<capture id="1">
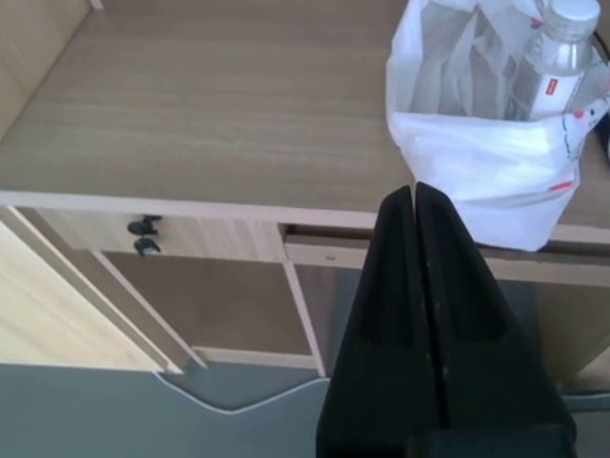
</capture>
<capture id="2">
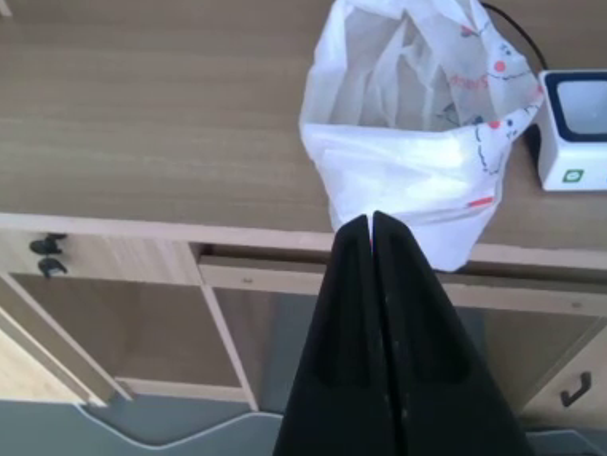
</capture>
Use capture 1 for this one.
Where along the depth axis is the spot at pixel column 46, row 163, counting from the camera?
19.6 in

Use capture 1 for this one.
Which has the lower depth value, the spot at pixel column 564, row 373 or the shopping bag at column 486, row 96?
the shopping bag at column 486, row 96

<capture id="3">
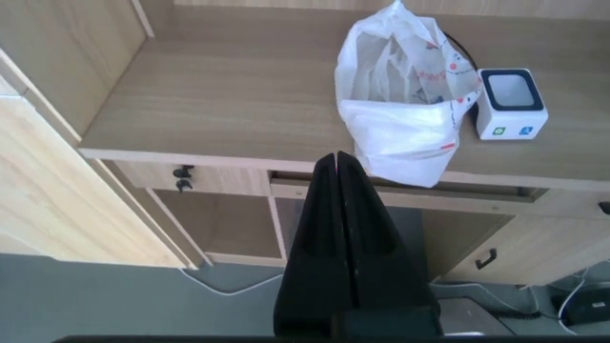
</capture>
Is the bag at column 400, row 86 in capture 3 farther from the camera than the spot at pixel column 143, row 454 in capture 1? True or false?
false

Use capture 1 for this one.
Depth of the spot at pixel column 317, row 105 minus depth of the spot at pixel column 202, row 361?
-19.1 in

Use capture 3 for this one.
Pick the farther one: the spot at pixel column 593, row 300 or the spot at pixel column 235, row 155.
the spot at pixel column 593, row 300

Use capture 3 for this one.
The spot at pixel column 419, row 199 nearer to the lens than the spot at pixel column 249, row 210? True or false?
true

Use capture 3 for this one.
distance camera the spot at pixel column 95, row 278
39.1 in

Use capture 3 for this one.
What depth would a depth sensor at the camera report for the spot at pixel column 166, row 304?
37.3 in

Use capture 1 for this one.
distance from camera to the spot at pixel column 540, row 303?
37.8 in

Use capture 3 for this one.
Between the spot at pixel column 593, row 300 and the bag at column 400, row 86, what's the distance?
36.4 in

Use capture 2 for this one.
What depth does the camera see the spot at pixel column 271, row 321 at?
40.9 in

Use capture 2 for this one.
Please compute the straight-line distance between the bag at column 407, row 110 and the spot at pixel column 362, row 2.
4.7 in

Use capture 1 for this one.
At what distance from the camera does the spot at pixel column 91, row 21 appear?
24.6 in

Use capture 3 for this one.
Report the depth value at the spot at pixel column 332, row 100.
20.2 in

